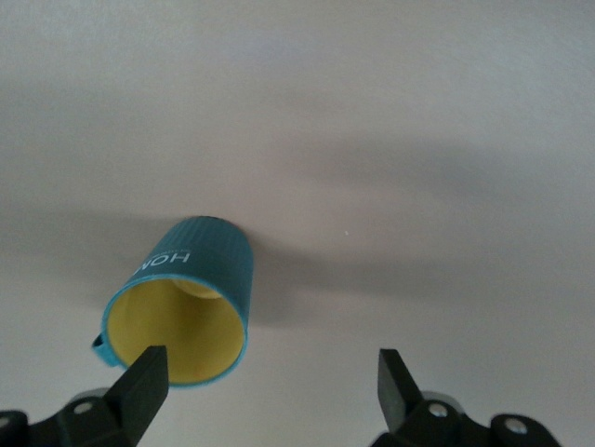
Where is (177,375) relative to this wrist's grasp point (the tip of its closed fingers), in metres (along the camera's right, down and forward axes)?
(-0.069, 0.038, 0.069)

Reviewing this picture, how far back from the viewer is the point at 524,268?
304 mm

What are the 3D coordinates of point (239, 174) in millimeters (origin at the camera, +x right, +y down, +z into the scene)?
(-45, -37, 267)

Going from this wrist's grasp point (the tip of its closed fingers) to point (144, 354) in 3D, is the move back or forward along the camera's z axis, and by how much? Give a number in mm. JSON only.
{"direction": "back", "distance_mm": 26}

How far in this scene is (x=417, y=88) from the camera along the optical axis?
24.8 cm

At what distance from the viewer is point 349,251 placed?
0.293 meters

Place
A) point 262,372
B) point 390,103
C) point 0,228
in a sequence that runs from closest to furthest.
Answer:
1. point 390,103
2. point 0,228
3. point 262,372

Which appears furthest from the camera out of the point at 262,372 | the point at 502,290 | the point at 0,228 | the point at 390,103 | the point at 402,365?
the point at 262,372

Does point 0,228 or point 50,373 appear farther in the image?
point 50,373

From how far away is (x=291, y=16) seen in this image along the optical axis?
9.05 inches

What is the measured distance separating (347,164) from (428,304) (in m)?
0.146

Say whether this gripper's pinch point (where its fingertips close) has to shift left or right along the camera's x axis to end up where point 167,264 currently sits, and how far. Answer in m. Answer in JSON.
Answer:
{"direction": "left", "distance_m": 0.065}

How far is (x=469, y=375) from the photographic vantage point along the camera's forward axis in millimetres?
347

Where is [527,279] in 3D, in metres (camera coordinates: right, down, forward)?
(0.197, 0.047, 0.308)

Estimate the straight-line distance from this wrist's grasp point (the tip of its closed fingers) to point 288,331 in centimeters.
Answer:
16.1

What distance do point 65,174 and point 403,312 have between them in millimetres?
293

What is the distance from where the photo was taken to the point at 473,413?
36.6cm

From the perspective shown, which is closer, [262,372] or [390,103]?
[390,103]

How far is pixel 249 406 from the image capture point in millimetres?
353

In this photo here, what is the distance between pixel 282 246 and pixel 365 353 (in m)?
0.134

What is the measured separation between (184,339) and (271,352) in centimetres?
9.7

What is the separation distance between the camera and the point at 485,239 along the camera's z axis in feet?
0.961

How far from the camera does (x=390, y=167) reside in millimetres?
268

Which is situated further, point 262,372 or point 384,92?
point 262,372

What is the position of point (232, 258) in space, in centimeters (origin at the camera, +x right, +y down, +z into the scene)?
(-4.5, 2.2, 24.0)

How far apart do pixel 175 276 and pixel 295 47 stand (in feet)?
0.539

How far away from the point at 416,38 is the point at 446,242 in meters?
0.155
